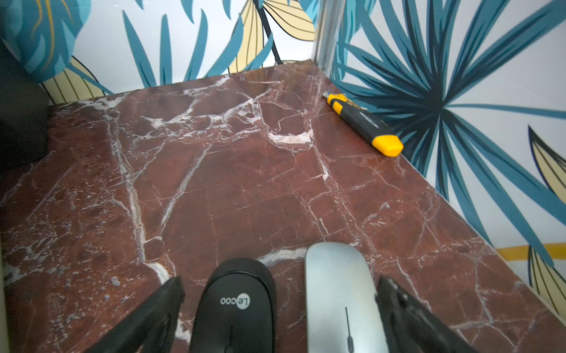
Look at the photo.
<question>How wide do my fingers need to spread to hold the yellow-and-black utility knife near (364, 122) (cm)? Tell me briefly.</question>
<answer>3.3 cm or so.</answer>
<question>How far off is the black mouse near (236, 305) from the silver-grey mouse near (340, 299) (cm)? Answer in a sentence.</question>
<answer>I'd say 7.8 cm.</answer>
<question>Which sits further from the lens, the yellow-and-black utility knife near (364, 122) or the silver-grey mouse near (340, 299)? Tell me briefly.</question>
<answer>The yellow-and-black utility knife.</answer>
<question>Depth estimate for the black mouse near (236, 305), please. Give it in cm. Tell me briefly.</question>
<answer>Depth: 14.2 cm.</answer>
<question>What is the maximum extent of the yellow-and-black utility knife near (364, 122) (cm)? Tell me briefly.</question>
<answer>around 13.9 cm</answer>
